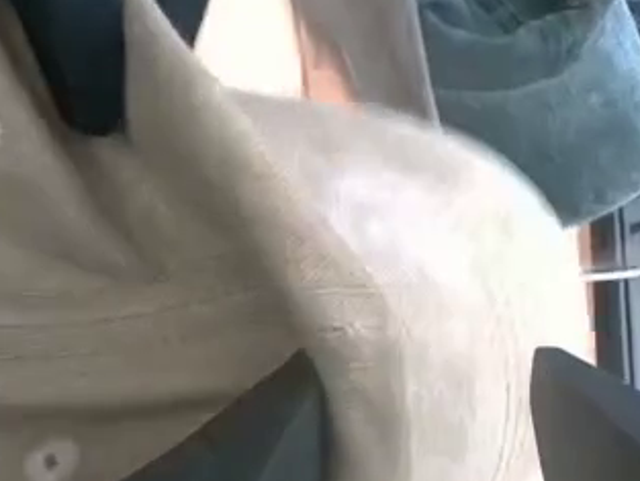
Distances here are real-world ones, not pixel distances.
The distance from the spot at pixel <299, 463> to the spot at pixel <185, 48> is 0.06m.
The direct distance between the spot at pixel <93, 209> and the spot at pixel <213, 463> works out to 0.05m.
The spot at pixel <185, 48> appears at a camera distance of 0.10m.
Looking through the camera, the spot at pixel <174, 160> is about 0.10m away.
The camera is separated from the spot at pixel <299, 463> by 0.08m.
